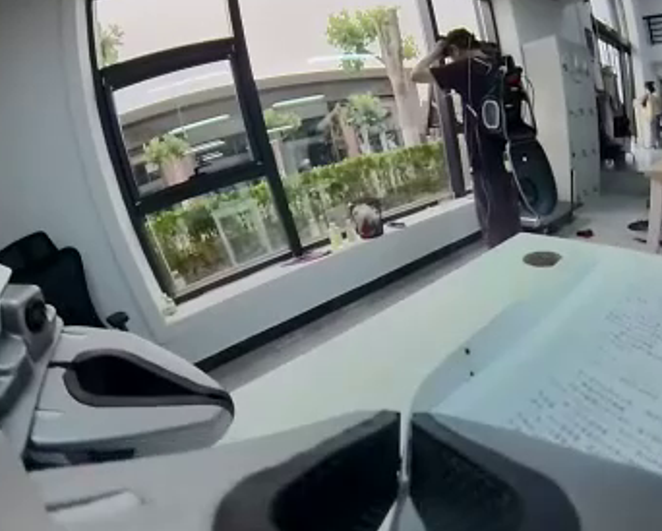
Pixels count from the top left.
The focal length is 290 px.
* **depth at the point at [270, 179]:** 199 centimeters.
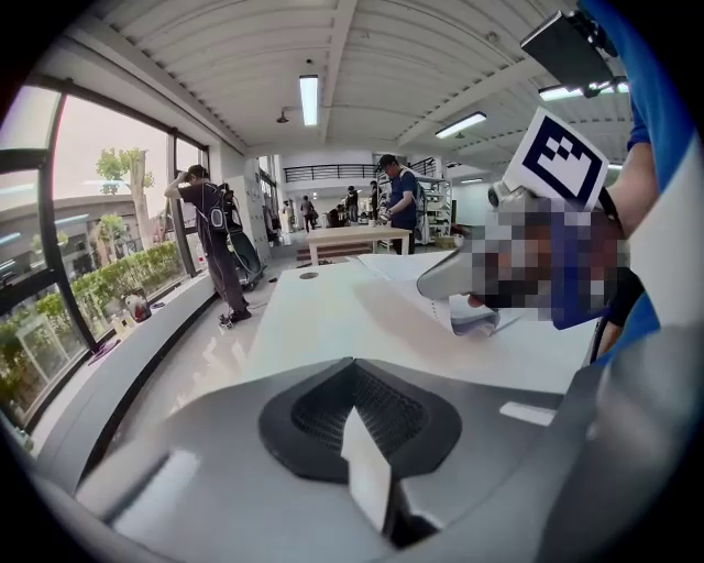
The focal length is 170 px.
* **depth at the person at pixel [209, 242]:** 121 centimeters.
